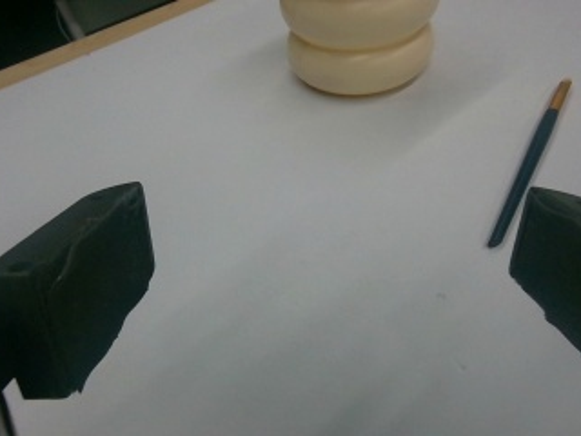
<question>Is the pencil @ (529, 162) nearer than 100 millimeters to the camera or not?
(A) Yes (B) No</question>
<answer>B</answer>
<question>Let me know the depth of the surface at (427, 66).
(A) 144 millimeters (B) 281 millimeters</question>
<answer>B</answer>
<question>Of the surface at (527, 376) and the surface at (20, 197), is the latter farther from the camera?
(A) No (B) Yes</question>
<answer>B</answer>
